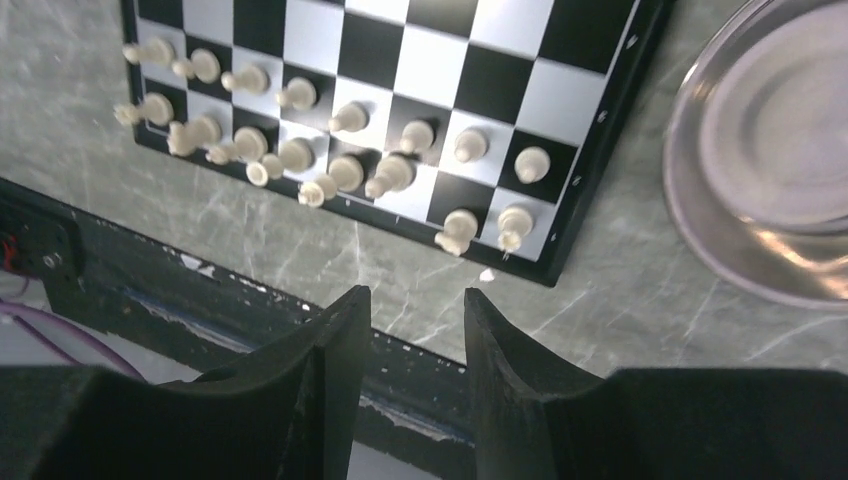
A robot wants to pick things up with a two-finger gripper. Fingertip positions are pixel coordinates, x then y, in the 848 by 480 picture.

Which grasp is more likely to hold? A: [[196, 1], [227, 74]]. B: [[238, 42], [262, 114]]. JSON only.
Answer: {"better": "B", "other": "misses"}

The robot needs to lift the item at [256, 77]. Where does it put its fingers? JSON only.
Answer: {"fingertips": [[236, 92], [267, 66]]}

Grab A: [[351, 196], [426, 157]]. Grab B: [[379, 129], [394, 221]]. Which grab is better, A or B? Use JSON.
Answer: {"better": "B", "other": "blocked"}

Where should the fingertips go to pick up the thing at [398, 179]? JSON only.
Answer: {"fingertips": [[355, 133], [430, 213]]}

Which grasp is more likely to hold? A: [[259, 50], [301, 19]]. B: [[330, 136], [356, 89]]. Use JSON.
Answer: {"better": "B", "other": "misses"}

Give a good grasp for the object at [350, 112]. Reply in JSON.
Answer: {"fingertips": [[325, 129], [378, 104]]}

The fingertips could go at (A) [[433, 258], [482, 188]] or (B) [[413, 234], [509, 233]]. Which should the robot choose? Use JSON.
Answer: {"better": "A", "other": "blocked"}

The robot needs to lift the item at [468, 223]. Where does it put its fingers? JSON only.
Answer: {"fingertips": [[438, 264], [486, 185]]}

